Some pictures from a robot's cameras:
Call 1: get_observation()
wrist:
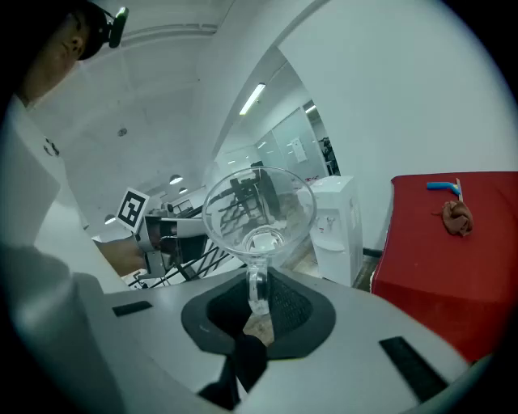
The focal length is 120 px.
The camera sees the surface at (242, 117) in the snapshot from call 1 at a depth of 3326 millimetres.
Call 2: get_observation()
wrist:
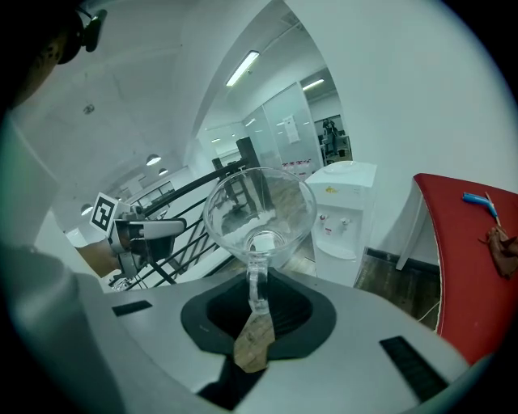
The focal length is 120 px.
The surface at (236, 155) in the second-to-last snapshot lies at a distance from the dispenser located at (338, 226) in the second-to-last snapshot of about 4259 millimetres.
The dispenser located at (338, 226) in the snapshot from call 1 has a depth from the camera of 652 millimetres.
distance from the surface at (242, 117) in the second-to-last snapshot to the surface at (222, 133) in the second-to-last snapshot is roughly 1848 millimetres
